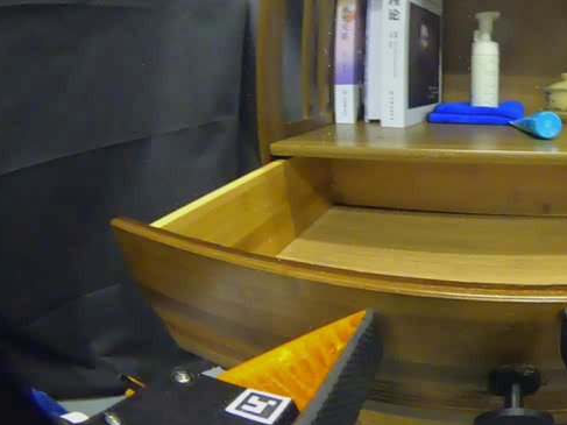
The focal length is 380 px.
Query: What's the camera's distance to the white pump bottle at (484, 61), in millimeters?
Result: roughly 460 mm
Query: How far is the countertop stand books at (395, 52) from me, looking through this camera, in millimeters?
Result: roughly 439 mm
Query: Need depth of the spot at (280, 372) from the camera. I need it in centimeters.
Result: roughly 11.7 cm
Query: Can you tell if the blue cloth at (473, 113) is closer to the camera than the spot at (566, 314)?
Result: no
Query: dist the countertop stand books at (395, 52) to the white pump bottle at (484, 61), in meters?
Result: roughly 0.153 m
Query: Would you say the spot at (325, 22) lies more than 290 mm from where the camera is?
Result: yes
